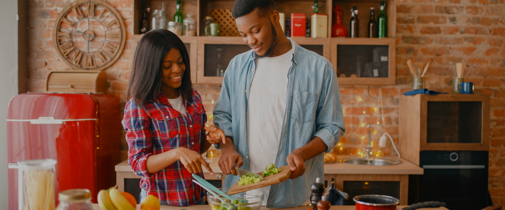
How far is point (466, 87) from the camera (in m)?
2.506
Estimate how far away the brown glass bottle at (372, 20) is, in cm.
268.4
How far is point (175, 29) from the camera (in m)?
2.592
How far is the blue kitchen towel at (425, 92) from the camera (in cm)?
245.5
